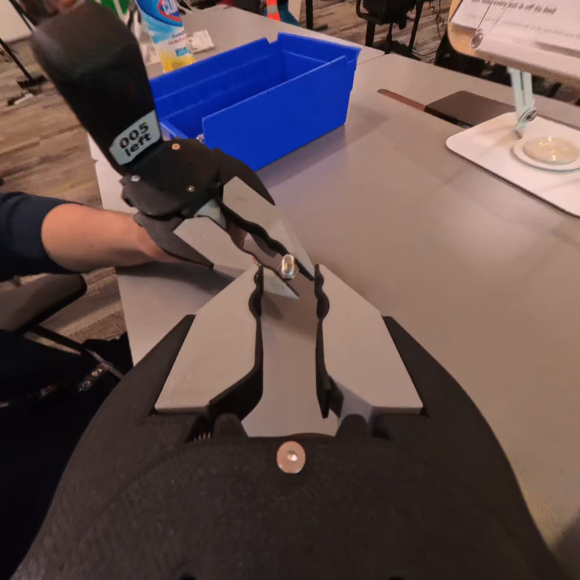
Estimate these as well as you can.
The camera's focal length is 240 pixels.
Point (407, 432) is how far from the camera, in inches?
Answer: Roughly 2.3 in.
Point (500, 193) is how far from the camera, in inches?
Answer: Roughly 12.5 in.
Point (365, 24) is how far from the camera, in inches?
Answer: Roughly 132.5 in.
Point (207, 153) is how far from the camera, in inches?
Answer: Roughly 7.5 in.
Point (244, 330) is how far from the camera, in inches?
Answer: Roughly 3.4 in.
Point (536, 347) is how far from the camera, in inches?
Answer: Roughly 8.3 in.
